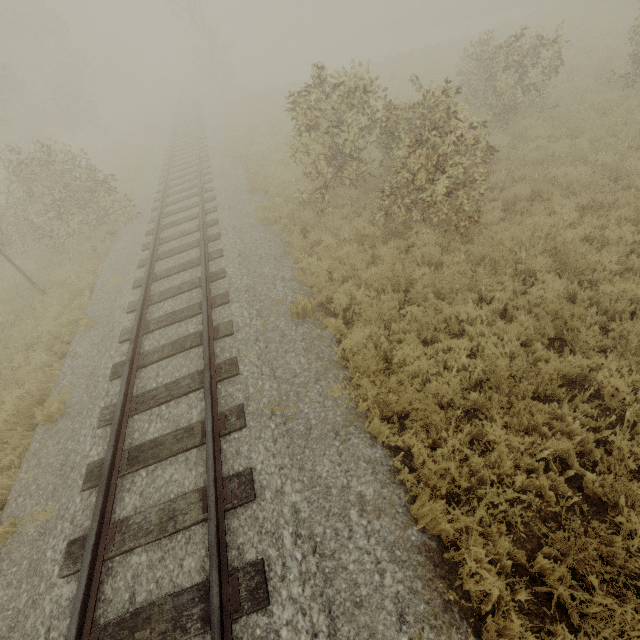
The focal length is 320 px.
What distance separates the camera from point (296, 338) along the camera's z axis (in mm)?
6000

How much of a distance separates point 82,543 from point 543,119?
619 inches

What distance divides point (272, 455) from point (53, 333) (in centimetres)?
742

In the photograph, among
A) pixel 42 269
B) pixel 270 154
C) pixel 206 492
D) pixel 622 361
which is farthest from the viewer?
pixel 270 154

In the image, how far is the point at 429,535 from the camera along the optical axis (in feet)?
12.3

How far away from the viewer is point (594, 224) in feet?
22.0

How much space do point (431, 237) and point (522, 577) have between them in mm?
5820

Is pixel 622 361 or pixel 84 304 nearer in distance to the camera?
pixel 622 361

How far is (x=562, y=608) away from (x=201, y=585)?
3757mm

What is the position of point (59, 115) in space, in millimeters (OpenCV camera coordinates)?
(-18456, -14489, 22672)

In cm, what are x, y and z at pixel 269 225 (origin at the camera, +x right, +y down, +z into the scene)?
(-152, -284, 962)

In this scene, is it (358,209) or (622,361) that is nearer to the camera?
(622,361)

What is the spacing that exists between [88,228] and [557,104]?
18.3 meters

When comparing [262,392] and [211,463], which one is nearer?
[211,463]

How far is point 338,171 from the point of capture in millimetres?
9875

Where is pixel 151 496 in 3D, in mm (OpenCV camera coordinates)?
(-2285, 2394, 4340)

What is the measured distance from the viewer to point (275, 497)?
13.1ft

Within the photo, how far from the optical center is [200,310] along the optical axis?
6945 mm

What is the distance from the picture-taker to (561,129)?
957 cm

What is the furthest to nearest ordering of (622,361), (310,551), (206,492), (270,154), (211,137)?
(211,137) → (270,154) → (622,361) → (206,492) → (310,551)

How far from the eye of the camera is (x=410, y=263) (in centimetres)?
672

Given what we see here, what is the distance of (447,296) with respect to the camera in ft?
20.3
